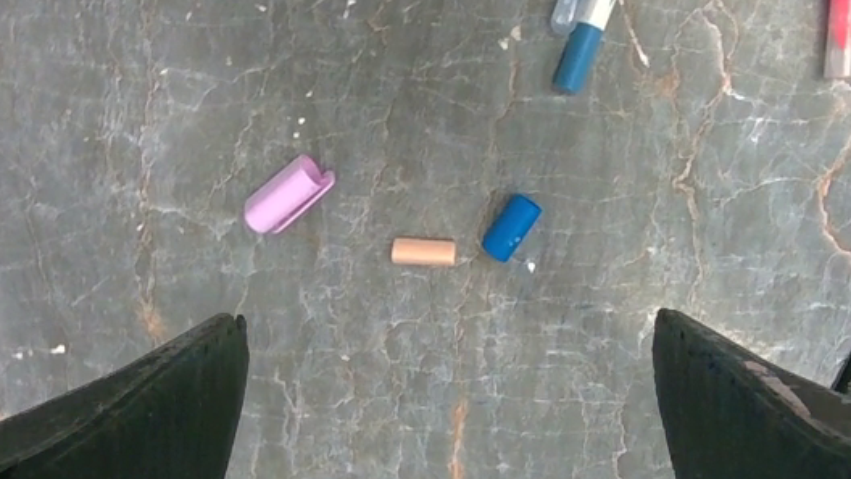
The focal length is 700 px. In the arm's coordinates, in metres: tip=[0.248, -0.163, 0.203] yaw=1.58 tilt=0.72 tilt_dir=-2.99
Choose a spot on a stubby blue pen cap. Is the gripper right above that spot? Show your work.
Stubby blue pen cap: at (513, 223)
Where the gripper would land: (497, 211)
Gap right in the picture ≈ 0.008 m
Gap up in the picture ≈ -0.005 m
Picture right, in the arm's axes = (cos(yaw), sin(yaw)) = (cos(1.58), sin(1.58)) = (-0.009, 1.000)
Picture up, in the arm's axes = (-sin(yaw), cos(yaw)) = (-1.000, -0.009)
Move = gap right * picture right + gap up * picture up = 0.008 * (-0.009, 1.000) + (-0.005) * (-1.000, -0.009) = (0.005, 0.008) m
Goal = tip + move = (0.248, -0.163) + (0.005, 0.008) = (0.253, -0.155) m
Distance to move = sqrt(0.005^2 + 0.008^2) = 0.009 m
Lined up (within 0.02 m)? 0.009 < 0.02, so yes
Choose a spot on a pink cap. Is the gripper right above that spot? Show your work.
Pink cap: at (300, 183)
Where the gripper would land: (497, 211)
Gap right in the picture ≈ -0.090 m
Gap up in the picture ≈ 0.015 m
Picture right, in the arm's axes = (cos(yaw), sin(yaw)) = (cos(1.58), sin(1.58)) = (-0.009, 1.000)
Picture up, in the arm's axes = (-sin(yaw), cos(yaw)) = (-1.000, -0.009)
Move = gap right * picture right + gap up * picture up = -0.090 * (-0.009, 1.000) + 0.015 * (-1.000, -0.009) = (-0.014, -0.090) m
Goal = tip + move = (0.248, -0.163) + (-0.014, -0.090) = (0.234, -0.253) m
Distance to move = sqrt((-0.014)^2 + (-0.090)^2) = 0.091 m
Lined up (within 0.02 m)? 0.091 >= 0.02, so no
